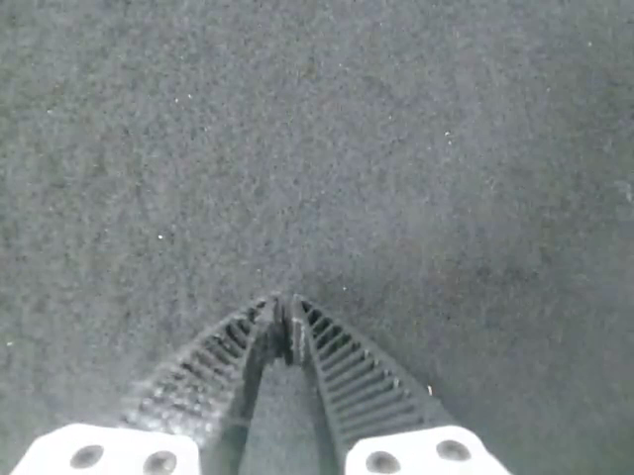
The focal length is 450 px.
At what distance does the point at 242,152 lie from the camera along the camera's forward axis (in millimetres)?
174

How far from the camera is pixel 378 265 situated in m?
0.169

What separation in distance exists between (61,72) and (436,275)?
16.6cm

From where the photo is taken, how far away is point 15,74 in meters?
0.180

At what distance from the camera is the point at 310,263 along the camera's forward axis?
170 millimetres

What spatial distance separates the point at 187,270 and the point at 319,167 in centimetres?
6.4

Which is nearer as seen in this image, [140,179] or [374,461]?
[374,461]

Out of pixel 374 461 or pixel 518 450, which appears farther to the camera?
pixel 518 450

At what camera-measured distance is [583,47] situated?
0.175 m

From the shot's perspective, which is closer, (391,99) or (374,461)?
(374,461)

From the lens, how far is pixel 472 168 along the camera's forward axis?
17.2 cm

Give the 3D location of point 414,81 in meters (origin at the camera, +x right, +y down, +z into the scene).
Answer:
(0.032, -0.061, 0.175)

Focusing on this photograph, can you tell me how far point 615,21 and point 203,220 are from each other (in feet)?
0.591

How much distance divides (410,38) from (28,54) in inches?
6.06

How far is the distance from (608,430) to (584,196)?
8.7 centimetres

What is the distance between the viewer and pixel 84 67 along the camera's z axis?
170 mm

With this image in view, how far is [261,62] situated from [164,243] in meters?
0.080

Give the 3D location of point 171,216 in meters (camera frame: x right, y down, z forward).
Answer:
(-0.062, -0.008, 0.173)

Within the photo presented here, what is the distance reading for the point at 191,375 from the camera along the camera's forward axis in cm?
8.7

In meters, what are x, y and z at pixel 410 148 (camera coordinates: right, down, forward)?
(0.030, -0.034, 0.173)

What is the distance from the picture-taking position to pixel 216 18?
0.179m
